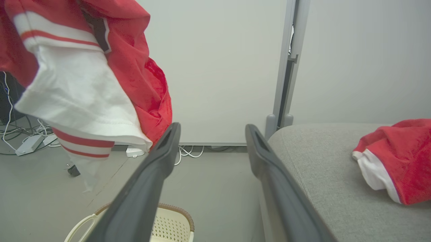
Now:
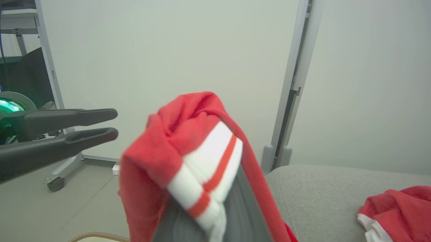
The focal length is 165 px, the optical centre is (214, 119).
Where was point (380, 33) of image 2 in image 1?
out of view
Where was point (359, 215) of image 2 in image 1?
[353, 152]
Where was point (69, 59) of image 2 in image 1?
hidden
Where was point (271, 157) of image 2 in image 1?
[273, 126]
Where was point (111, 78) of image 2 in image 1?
hidden
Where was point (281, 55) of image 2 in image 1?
[277, 24]
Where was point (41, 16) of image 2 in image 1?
hidden
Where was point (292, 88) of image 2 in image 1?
[289, 58]
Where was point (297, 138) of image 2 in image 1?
[298, 106]
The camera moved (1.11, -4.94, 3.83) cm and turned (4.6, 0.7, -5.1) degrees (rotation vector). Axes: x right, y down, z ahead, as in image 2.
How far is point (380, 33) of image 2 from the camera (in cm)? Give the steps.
In image 1: out of view, so can't triangulate
Depth by eye ~ 51.5 cm
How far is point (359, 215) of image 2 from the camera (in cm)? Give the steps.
In image 1: (353, 152)
Lens distortion: too large to triangulate
Depth by eye ~ 25.8 cm
